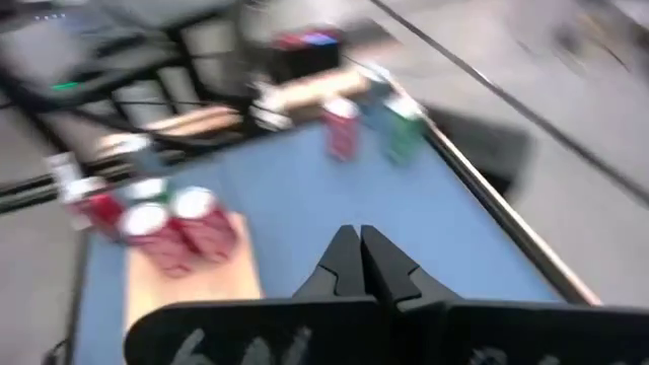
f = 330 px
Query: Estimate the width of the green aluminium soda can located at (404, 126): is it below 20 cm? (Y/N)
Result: Y.
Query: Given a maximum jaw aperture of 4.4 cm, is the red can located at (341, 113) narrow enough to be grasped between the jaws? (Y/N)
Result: N.
